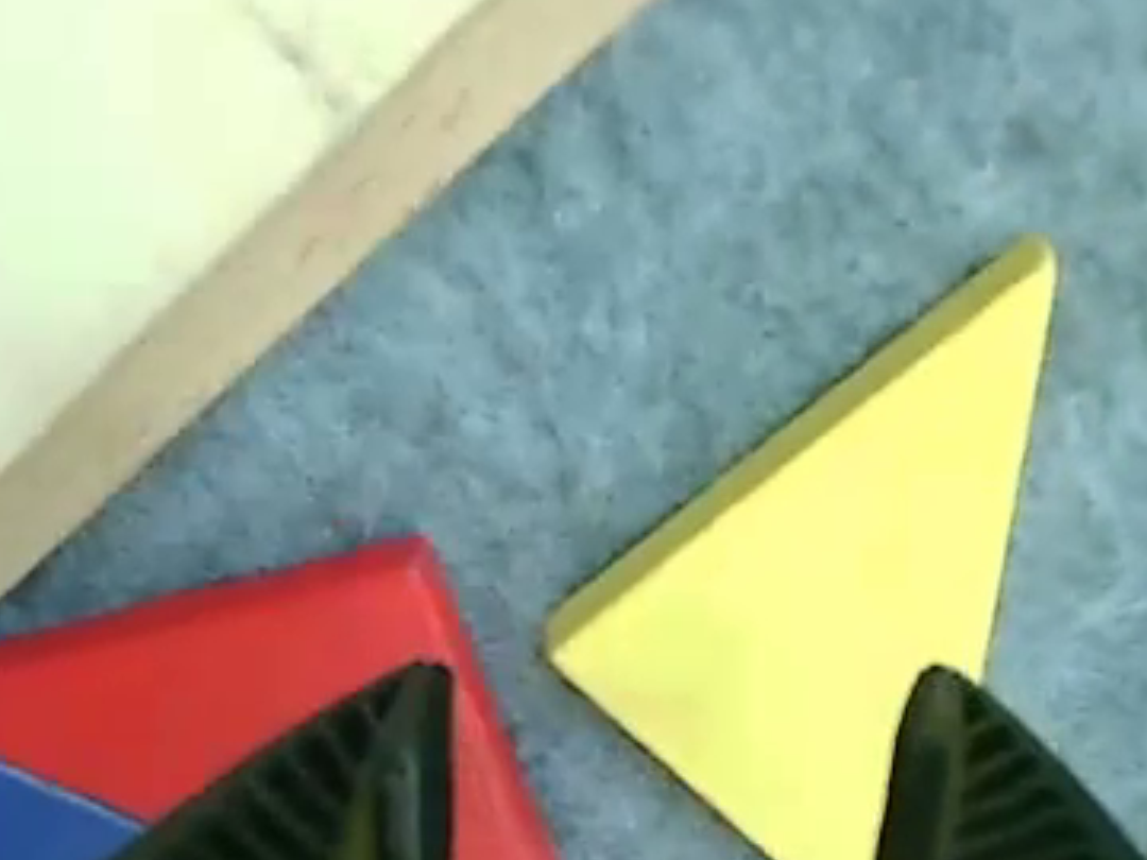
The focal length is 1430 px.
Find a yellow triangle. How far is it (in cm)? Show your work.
Pixel: (759, 635)
Edge pixels: (653, 535), (995, 611)
Apparent span = √((995 − 653)² + (611 − 535)²) = 350 px
Actual span ≈ 3.9 cm
Distance from the camera = focal length × actual span ÷ apparent span = 1430 × 3.9 ÷ 350 = 15.9 cm
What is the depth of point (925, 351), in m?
0.144
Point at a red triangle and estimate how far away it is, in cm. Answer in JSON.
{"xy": [138, 705], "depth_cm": 16.6}
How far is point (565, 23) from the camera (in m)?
0.133
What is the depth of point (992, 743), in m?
0.111
